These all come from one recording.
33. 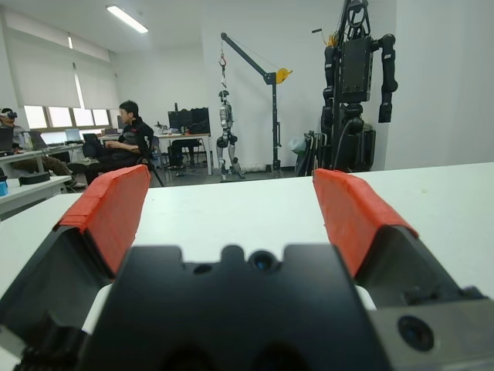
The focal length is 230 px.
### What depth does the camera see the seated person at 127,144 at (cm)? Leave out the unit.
261

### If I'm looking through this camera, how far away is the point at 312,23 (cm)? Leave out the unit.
296

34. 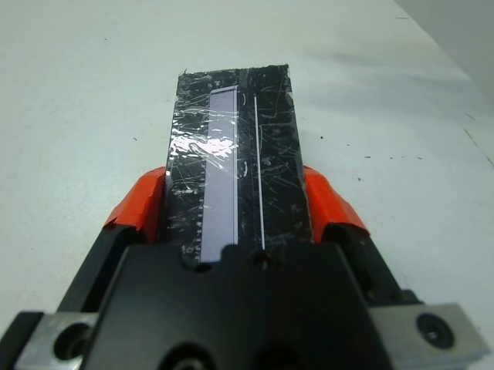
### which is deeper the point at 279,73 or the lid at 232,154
point at 279,73

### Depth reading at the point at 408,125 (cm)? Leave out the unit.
17

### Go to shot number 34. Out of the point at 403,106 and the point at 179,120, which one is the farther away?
point at 403,106

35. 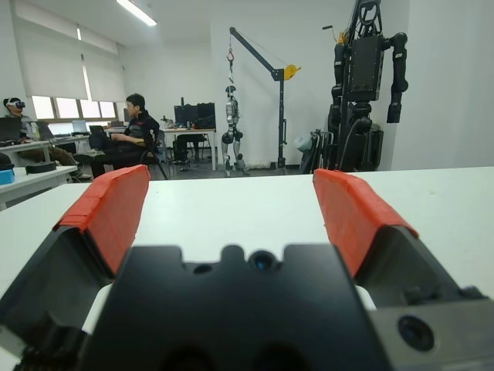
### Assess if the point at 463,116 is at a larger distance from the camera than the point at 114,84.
No.

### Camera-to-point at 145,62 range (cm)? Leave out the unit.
487

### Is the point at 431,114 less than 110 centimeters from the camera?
No.

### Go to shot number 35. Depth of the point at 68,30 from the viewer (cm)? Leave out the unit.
392

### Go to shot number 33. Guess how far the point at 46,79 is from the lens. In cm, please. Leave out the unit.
377

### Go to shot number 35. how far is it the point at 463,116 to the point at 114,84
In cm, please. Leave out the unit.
568

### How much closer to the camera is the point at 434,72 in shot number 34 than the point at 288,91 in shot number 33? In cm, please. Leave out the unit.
290

